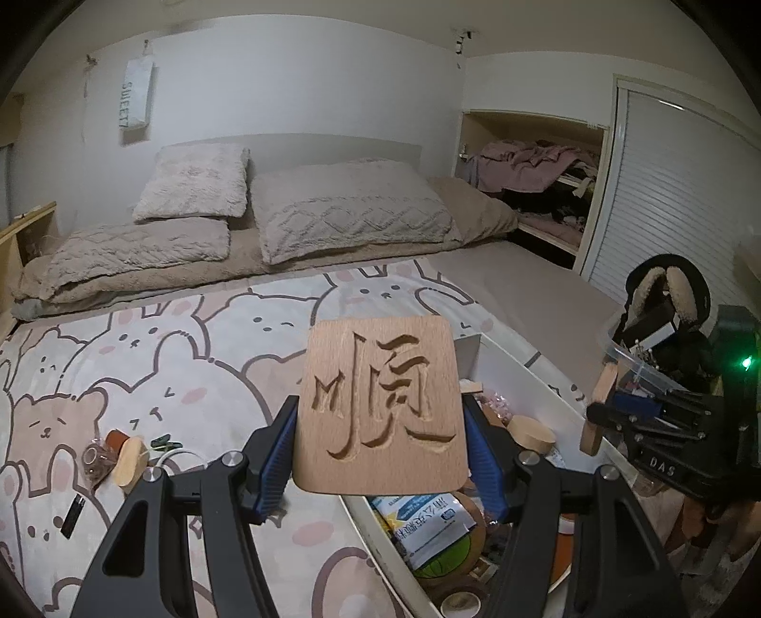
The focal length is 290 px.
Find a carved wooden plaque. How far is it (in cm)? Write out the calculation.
Position in the image: (380, 408)
Endpoints: (297, 409), (461, 403)
Size in the image = sqrt((461 - 297)^2 + (409 - 403)^2) = 164 px
Real size: about 6.0 cm
Depth = focal length * real size / size in the image = 290 * 6.0 / 164 = 10.6 cm
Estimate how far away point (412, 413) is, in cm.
10.1
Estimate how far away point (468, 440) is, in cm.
9.5
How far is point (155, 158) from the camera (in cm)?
72.8
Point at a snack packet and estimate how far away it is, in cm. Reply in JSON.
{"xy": [428, 523], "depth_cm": 20.5}
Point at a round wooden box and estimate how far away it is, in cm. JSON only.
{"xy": [531, 430], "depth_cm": 29.9}
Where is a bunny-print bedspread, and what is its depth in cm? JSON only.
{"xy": [166, 357], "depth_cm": 45.3}
